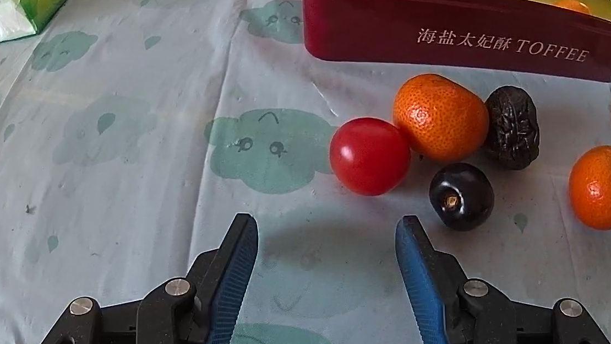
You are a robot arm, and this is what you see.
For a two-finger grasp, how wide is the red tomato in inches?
~1.2 inches

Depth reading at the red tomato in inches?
~4.8 inches

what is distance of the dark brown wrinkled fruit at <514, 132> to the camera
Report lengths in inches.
~4.9 inches

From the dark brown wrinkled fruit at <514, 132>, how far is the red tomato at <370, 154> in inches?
~2.4 inches

